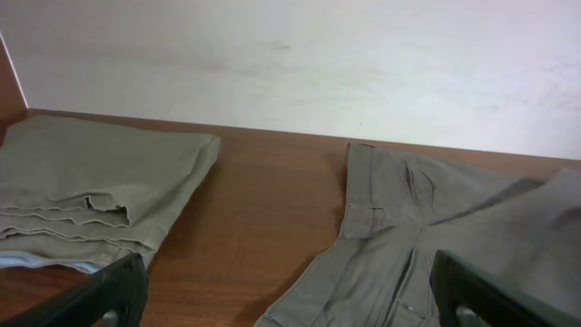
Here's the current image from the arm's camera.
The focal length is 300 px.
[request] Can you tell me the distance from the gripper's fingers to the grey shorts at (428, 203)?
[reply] roughly 41.5cm
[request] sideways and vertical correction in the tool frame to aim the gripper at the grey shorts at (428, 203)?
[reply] 21.0cm to the right, then 18.1cm down
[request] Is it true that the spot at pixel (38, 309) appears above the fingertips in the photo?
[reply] no
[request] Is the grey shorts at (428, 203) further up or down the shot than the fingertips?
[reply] up
